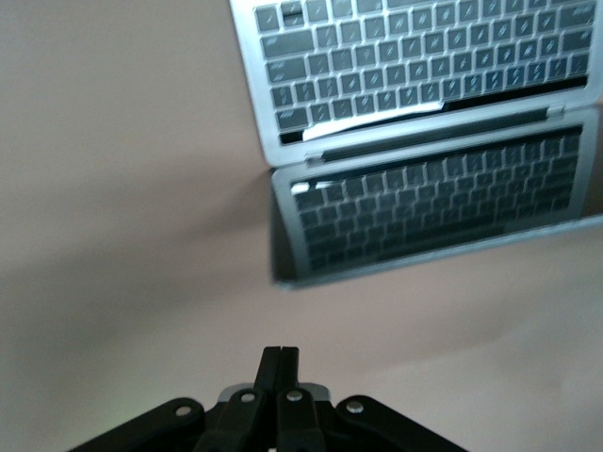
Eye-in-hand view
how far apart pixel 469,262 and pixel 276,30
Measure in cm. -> 29.2
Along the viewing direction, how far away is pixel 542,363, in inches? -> 18.1
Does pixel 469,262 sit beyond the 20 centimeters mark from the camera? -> yes
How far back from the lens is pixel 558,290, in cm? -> 41.4
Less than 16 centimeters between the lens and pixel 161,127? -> no
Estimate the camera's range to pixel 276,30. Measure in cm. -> 27.6
